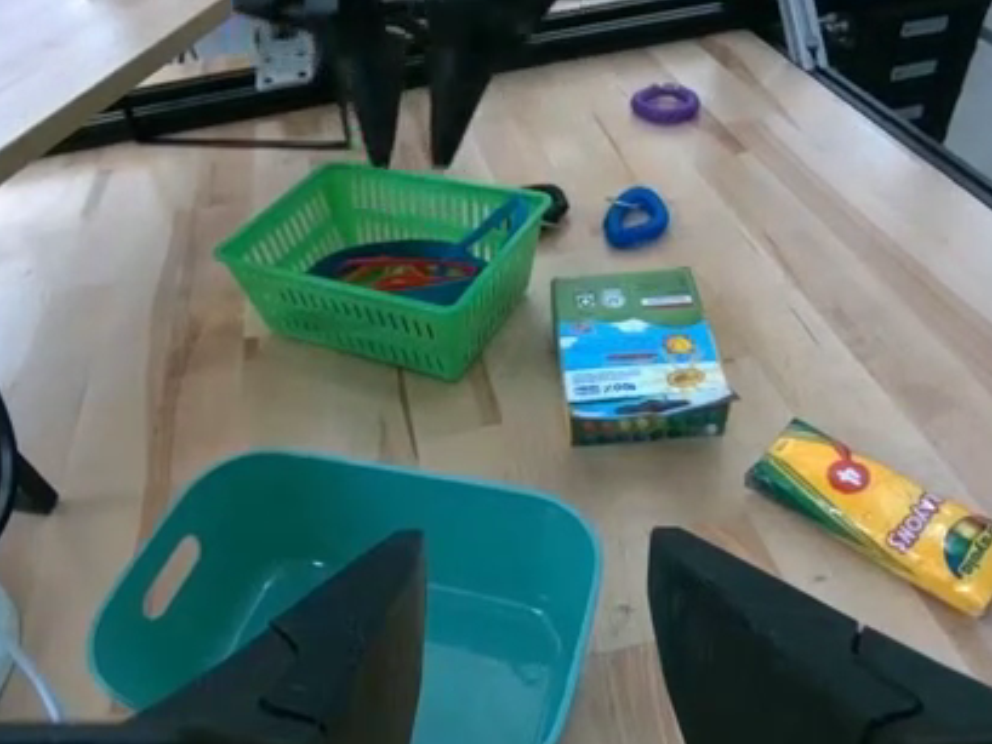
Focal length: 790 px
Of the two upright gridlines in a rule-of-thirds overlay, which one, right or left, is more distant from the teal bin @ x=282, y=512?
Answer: Right
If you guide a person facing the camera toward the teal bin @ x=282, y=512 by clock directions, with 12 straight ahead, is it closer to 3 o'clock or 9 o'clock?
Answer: 3 o'clock
